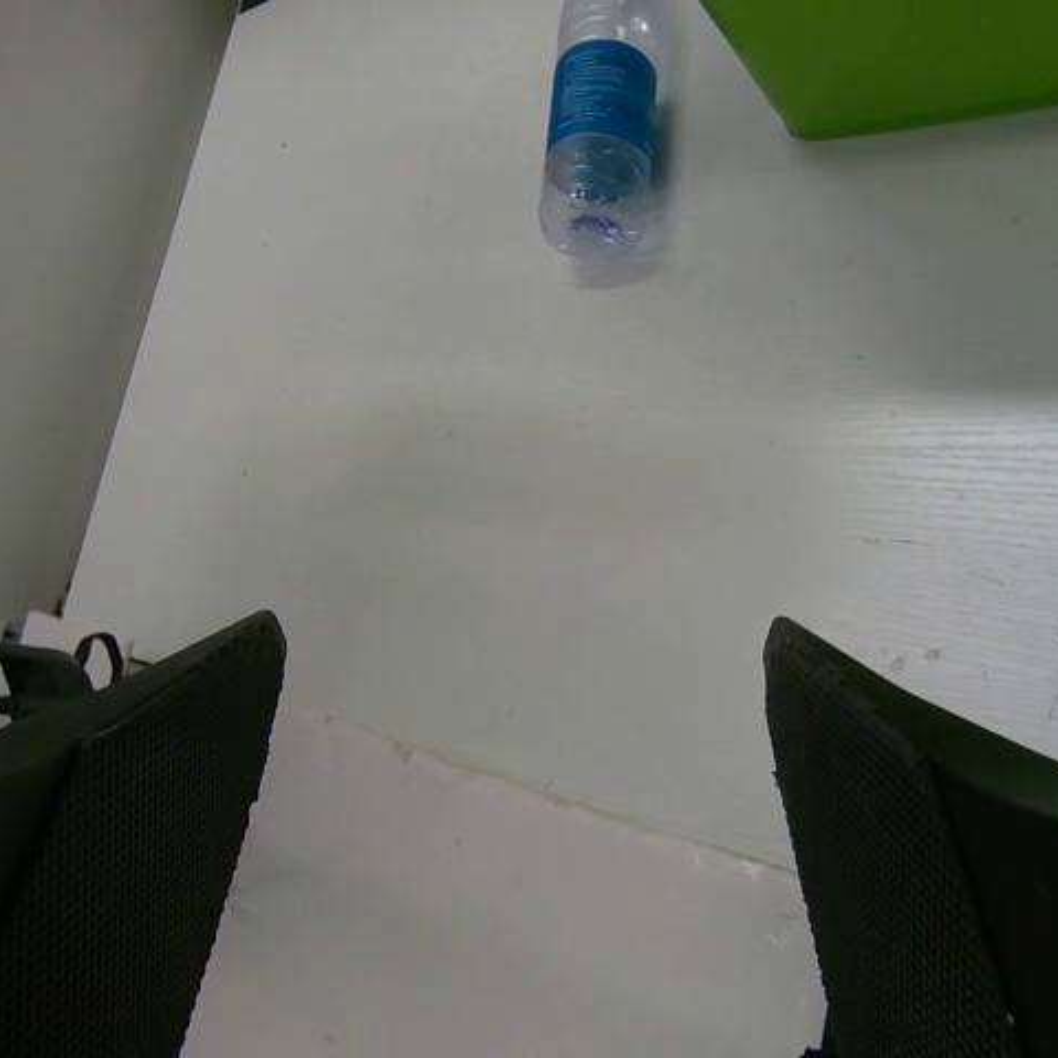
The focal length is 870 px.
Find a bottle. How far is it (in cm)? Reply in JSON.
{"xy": [598, 203], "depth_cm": 49.0}
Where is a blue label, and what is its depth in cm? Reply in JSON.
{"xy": [605, 82], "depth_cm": 48.5}
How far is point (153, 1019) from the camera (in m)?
0.103
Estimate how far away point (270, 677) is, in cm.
14.3
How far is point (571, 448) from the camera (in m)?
0.512
